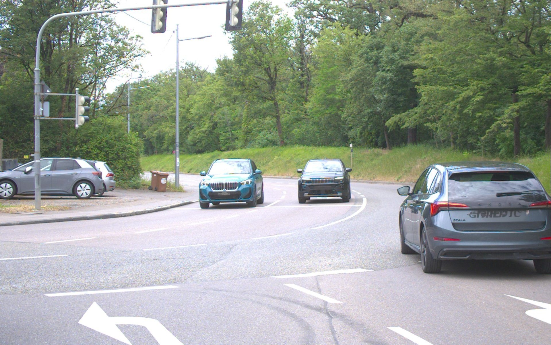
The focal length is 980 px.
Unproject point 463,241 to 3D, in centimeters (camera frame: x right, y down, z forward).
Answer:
(226, 86, 1174)

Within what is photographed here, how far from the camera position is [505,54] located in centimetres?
4421

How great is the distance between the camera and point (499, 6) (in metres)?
45.6

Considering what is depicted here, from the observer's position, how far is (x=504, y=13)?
1853 inches

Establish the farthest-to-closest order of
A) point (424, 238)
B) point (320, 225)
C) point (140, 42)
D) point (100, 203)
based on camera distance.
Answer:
point (140, 42)
point (100, 203)
point (320, 225)
point (424, 238)

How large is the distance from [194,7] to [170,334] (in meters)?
18.3

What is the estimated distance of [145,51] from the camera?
160ft

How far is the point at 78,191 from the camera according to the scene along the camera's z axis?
3603 cm

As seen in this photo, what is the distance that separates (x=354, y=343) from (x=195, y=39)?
41.7 meters

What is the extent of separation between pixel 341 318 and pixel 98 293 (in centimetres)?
303

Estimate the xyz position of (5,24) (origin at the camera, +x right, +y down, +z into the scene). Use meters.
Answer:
(-12.84, -6.83, 46.99)

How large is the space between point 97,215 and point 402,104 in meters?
44.1

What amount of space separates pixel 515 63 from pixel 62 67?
21.1 meters

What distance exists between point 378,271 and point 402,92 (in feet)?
181

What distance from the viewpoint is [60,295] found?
10863 mm

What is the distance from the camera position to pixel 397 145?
246ft

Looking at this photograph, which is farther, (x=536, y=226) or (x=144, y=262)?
(x=144, y=262)

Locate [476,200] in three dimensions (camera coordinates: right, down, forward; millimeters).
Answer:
(2435, 377, 11806)

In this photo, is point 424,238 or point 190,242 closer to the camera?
point 424,238

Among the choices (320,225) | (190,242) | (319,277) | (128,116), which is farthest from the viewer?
(128,116)

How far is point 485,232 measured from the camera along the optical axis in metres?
11.8

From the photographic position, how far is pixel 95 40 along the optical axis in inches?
1913

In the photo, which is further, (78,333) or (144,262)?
(144,262)
